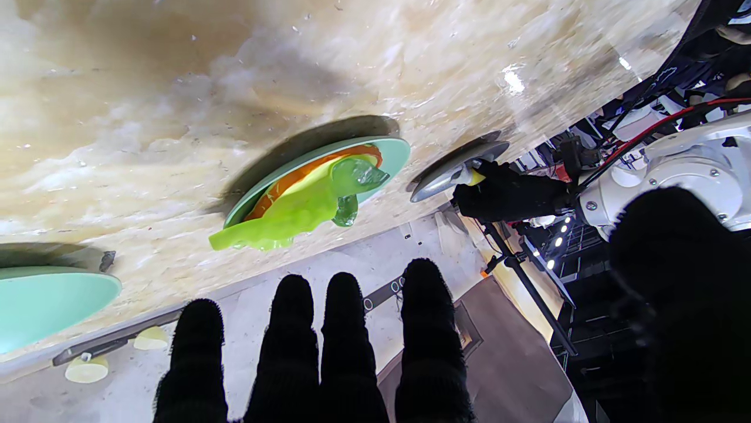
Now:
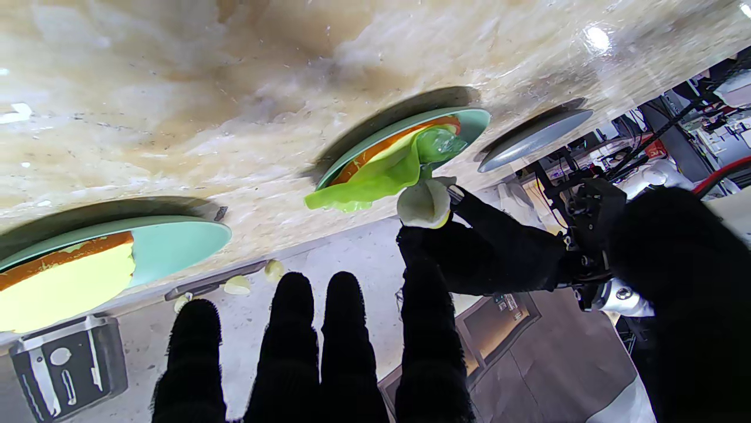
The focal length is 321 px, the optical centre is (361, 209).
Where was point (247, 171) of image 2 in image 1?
[129, 209]
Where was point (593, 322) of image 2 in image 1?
[530, 343]
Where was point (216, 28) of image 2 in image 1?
[20, 27]
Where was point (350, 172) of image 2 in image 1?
[264, 206]
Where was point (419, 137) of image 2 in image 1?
[336, 167]
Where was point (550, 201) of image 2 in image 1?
[483, 227]
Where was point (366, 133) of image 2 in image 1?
[277, 163]
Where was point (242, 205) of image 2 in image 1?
[136, 248]
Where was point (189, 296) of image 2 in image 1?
[86, 357]
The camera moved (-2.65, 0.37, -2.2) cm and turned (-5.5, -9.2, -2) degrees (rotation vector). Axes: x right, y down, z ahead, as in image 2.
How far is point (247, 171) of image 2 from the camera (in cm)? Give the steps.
In image 1: (129, 209)
Lens distortion: small
Corrected for the turn = (129, 209) rotated by (5.5, 9.2, 2) degrees = (200, 173)
Disparity in x = 200 - 247 = -47 px
Pixels from centre = 200 - 361 = -161 px
Depth = (focal length * move right - pixels from centre * move ahead) / disparity = (321 * (-2.65) - (-161) * (-2.2)) / (-47) = (-850.65 - 354.2) / (-47) = -1204.85 / (-47) = 25.6 cm
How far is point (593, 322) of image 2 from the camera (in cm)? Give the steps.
In image 1: (530, 343)
Lens distortion: small
Corrected for the turn = (530, 343) rotated by (5.5, 9.2, 2) degrees = (589, 327)
Disparity in y = 327 - 322 = 5 px, too small to triangulate
Depth by eye ~ 108.0 cm
